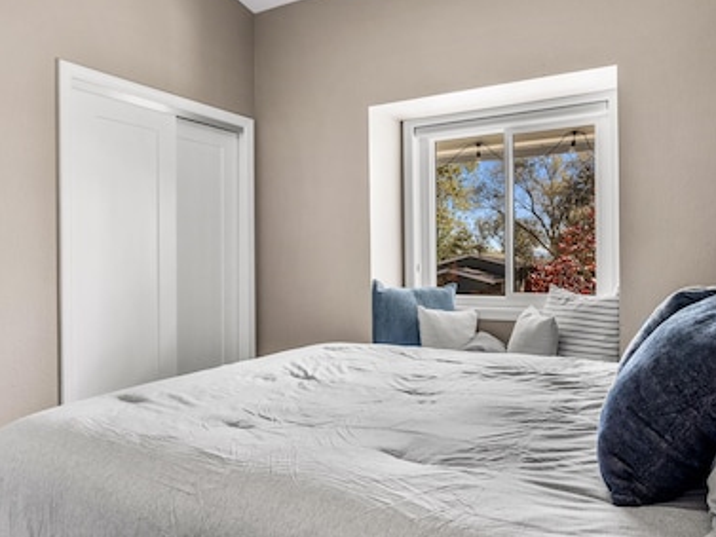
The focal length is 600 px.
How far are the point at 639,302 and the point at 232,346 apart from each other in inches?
94.0

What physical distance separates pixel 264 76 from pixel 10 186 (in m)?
1.72

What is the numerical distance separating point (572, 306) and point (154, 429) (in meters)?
2.21

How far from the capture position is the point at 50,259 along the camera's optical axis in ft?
9.07

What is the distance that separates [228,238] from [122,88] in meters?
1.09

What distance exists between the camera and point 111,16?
3001 millimetres

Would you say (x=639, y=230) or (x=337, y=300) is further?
(x=337, y=300)

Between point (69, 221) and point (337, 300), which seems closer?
point (69, 221)

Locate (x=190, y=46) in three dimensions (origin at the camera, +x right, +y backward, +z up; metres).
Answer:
(-0.93, -3.42, 1.25)

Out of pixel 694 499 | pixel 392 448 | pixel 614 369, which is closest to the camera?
pixel 694 499

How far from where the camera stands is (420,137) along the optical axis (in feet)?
12.1

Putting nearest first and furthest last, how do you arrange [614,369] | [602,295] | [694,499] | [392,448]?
[694,499] < [392,448] < [614,369] < [602,295]

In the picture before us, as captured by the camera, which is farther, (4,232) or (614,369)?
(4,232)

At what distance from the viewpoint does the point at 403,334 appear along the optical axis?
328 centimetres

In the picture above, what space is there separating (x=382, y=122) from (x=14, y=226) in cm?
196

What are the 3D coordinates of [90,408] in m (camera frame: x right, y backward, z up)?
(-0.66, -1.53, -0.35)

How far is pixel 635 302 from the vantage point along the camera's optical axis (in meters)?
2.63

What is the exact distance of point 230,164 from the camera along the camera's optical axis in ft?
12.4

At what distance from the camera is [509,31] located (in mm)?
2912

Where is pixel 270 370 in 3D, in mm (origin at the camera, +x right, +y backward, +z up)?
(-290, -2055, -345)

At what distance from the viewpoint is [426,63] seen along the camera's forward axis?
10.4 ft

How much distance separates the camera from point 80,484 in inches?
47.5

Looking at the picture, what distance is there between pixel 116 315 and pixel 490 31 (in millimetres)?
2360
